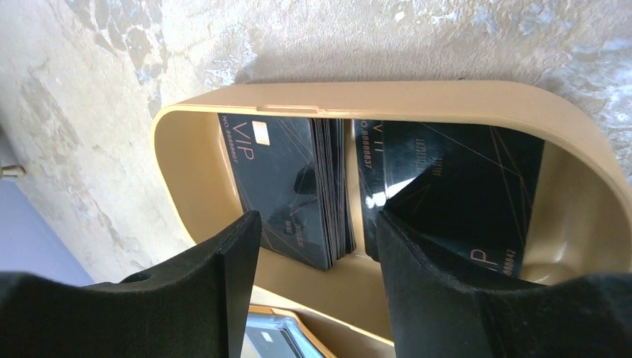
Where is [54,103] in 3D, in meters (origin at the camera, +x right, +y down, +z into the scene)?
(-0.259, -0.078, 0.309)

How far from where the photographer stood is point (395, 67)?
12.3 cm

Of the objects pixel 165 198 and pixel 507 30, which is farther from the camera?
pixel 165 198

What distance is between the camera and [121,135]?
0.874 feet

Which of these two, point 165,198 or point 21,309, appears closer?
point 21,309

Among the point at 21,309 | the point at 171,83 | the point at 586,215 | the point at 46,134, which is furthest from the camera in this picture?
the point at 46,134

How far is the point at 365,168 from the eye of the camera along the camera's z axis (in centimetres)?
14.1

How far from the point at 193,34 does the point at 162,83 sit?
50 mm

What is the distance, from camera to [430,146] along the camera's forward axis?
12.1 centimetres

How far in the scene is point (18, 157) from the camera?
46.8cm

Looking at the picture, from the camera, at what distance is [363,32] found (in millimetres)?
123

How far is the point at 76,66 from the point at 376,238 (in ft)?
0.88

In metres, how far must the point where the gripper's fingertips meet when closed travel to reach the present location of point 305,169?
0.02

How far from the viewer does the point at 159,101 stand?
215 mm

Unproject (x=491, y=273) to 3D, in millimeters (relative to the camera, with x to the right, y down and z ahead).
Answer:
(42, 22, 80)

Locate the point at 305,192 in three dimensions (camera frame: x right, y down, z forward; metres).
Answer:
(-0.007, 0.003, 0.150)

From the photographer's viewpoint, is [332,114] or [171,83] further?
[171,83]

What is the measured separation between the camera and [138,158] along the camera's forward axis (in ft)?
0.89

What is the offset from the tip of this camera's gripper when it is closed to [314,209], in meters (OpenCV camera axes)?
(-0.002, -0.004, 0.003)

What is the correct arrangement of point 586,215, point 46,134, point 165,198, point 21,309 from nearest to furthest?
point 21,309
point 586,215
point 165,198
point 46,134

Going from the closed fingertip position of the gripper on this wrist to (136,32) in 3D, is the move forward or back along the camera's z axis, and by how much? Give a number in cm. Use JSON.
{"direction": "forward", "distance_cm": 4.4}

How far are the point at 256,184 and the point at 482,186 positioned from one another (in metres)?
0.10

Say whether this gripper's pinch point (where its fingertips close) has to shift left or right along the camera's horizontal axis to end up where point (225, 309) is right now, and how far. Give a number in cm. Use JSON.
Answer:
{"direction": "left", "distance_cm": 2.7}

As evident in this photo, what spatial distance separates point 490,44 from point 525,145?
0.04 metres

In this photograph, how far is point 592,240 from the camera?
10.6 cm

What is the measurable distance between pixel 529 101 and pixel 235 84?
0.14m

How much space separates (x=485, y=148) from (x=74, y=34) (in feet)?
0.93
